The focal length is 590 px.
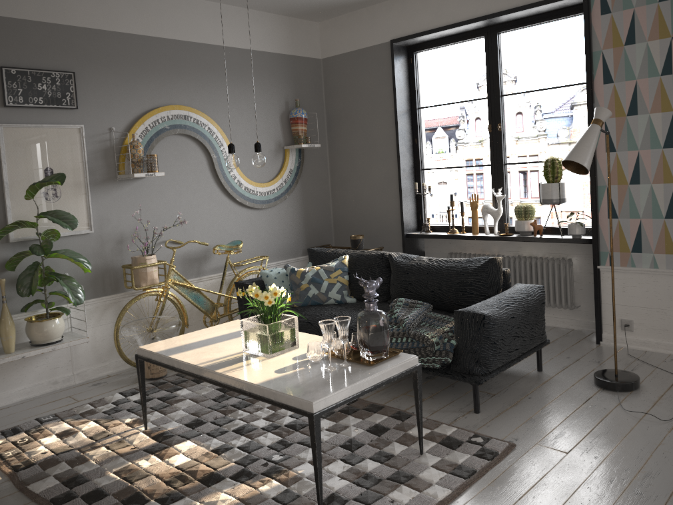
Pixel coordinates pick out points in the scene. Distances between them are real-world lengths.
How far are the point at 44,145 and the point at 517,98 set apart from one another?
3645cm

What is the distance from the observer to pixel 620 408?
11.1ft

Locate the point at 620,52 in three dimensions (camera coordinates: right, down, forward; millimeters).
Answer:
(2014, -1416, 4098)

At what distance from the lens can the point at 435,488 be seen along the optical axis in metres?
2.64

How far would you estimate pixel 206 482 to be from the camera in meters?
2.83

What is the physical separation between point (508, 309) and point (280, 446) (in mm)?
1520

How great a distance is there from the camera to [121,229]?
15.1 ft

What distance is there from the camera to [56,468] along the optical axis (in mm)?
3065

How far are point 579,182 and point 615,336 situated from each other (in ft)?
112

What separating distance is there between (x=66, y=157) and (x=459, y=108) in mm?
38047

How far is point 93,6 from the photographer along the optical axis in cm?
433

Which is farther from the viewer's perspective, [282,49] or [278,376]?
[282,49]

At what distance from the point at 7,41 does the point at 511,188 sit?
121ft

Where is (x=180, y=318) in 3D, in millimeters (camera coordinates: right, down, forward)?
(-1255, 532, 4806)

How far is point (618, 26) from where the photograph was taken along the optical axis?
13.4 feet

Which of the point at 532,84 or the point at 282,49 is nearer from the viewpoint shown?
the point at 282,49

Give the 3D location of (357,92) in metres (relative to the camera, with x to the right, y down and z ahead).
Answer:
(0.21, -1.60, 5.81)

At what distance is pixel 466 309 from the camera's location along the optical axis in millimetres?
3415

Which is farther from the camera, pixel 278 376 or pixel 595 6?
pixel 595 6

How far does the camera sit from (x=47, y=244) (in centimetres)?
386

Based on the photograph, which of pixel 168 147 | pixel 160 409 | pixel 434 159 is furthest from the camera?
pixel 434 159

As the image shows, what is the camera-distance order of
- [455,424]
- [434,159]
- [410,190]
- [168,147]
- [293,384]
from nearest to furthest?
[293,384], [455,424], [168,147], [410,190], [434,159]

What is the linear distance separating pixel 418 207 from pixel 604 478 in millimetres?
3412
